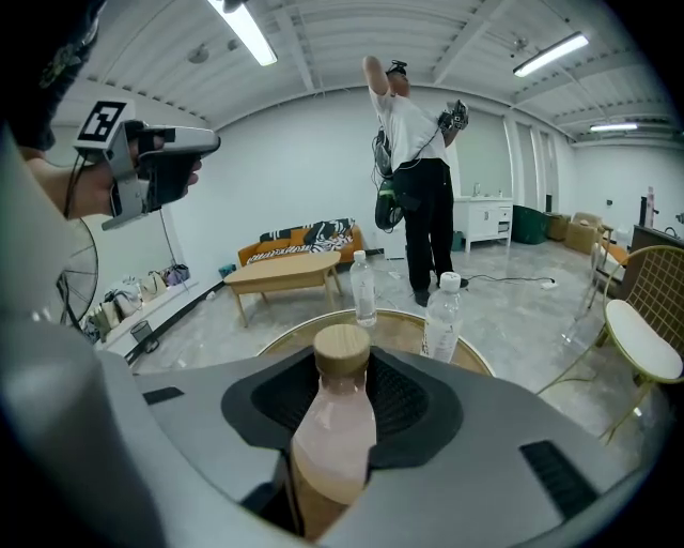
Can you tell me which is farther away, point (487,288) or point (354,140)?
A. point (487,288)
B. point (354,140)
B. point (354,140)
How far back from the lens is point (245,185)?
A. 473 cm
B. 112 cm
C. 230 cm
C. 230 cm
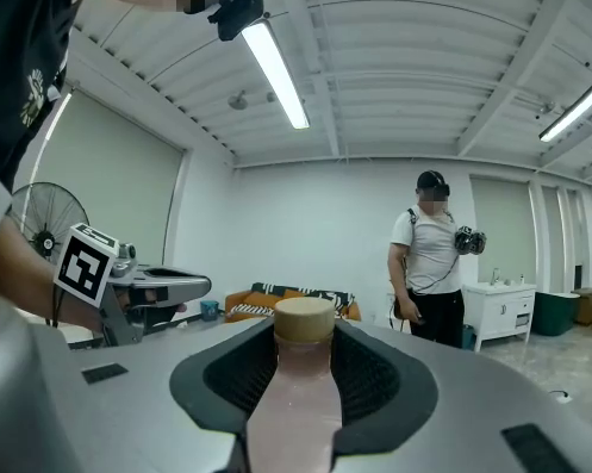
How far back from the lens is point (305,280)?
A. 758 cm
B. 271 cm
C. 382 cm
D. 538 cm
B. 271 cm
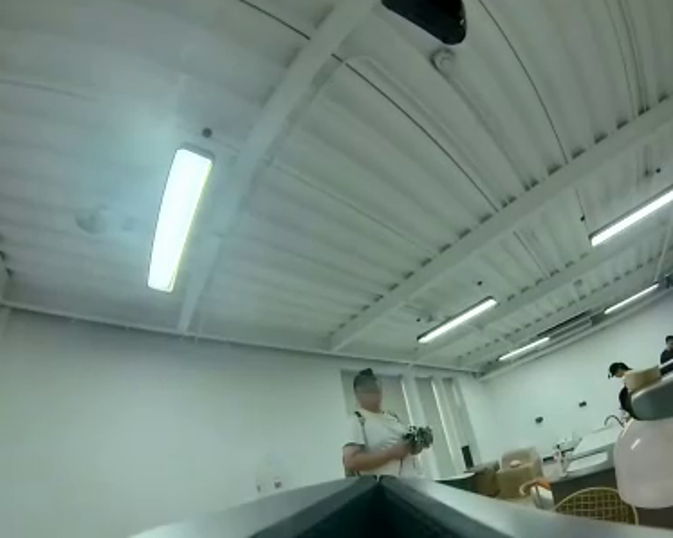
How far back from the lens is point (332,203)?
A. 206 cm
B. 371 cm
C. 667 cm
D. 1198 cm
A. 206 cm
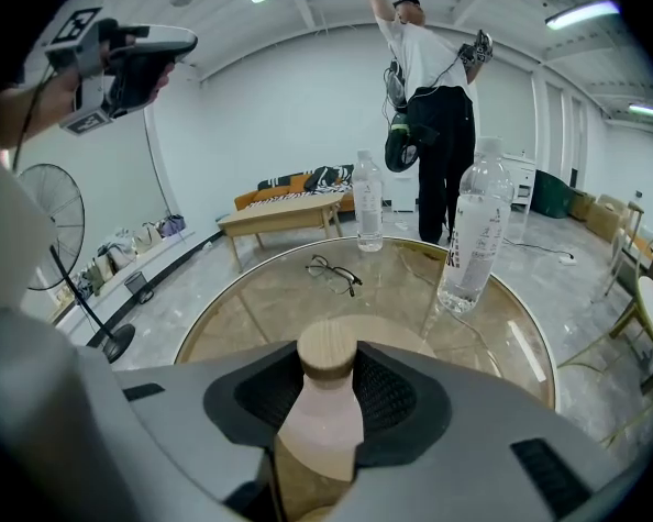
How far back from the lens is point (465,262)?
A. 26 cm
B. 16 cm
B. 16 cm
